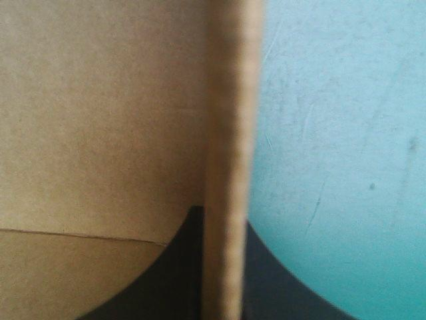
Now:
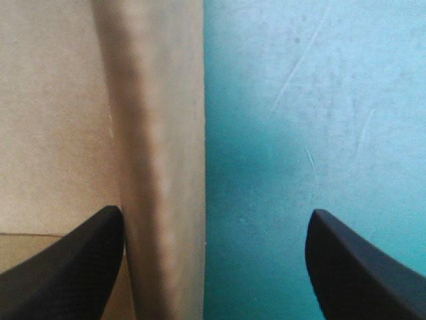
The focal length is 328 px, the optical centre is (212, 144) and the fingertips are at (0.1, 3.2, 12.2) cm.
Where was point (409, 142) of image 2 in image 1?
[340, 128]
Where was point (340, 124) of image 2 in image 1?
[289, 115]
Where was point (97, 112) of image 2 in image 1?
[122, 109]
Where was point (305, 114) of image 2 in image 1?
[263, 108]
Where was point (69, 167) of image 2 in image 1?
[89, 165]
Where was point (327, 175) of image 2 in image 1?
[282, 154]
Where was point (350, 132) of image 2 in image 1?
[296, 121]
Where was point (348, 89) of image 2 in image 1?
[293, 90]
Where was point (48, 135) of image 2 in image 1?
[70, 132]
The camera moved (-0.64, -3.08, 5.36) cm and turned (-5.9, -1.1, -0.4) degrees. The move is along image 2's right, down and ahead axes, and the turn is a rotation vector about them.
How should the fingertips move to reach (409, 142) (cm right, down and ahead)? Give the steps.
Match in image 1: (340, 128)
Lens distortion: small
Corrected for the turn = (340, 128) rotated by (5.9, 1.1, 0.4) degrees = (349, 95)
Shift in x = 349 - 409 = -60 px
Pixels from centre = 349 - 212 = 137 px
Depth = (focal length · move right - pixels from centre · move ahead) / shift = (328 · (-0.64) - 137 · 5.36) / (-60) = (-209.92 - 734.32) / (-60) = -944.24 / (-60) = 15.7 cm
Right of the camera = (x - centre x) · depth / focal length = (409 - 212) · 15.7 / 328 = 9.4 cm
Down from the camera = (y - centre y) · depth / focal length = (142 - 144) · 15.7 / 328 = -0.1 cm
From the fingertips = (right, down, depth) - fingertips = (9.4, -0.1, 15.7) - (0.1, 3.2, 12.2) = (9.3, -3.3, 3.5) cm
Would the fingertips close on that exact spot? no
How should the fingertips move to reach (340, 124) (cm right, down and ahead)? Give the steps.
Match in image 1: (289, 115)
Lens distortion: small
Corrected for the turn = (289, 115) rotated by (5.9, 1.1, 0.4) degrees = (297, 81)
Shift in x = 297 - 340 = -43 px
Pixels from centre = 297 - 212 = 85 px
Depth = (focal length · move right - pixels from centre · move ahead) / shift = (328 · (-0.64) - 85 · 5.36) / (-43) = (-209.92 - 455.6) / (-43) = -665.52 / (-43) = 15.5 cm
Right of the camera = (x - centre x) · depth / focal length = (340 - 212) · 15.5 / 328 = 6.0 cm
Down from the camera = (y - centre y) · depth / focal length = (124 - 144) · 15.5 / 328 = -0.9 cm
From the fingertips = (right, down, depth) - fingertips = (6.0, -0.9, 15.5) - (0.1, 3.2, 12.2) = (5.9, -4.1, 3.3) cm
Would the fingertips close on that exact spot? no
